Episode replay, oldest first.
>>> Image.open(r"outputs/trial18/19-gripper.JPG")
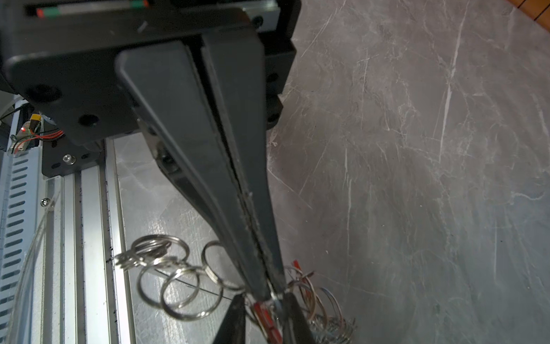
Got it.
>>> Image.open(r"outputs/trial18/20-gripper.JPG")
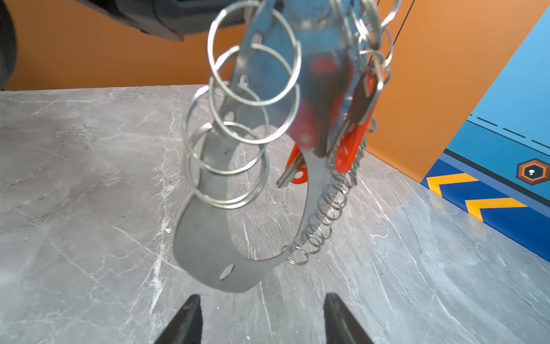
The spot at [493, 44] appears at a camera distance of 458 mm.
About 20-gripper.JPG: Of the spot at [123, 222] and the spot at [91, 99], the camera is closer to the spot at [123, 222].
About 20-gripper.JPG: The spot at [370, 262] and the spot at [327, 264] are 66 mm apart.
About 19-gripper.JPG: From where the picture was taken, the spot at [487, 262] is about 261 mm away.
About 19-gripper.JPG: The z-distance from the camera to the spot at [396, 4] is 442 mm.
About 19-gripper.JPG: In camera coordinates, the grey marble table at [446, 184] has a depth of 296 mm.
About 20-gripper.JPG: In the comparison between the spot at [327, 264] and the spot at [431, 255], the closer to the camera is the spot at [327, 264].
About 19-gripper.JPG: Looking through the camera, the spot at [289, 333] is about 73 mm away.
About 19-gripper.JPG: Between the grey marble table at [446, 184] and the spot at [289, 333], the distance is 301 mm.
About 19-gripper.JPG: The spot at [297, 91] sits 348 mm from the camera.
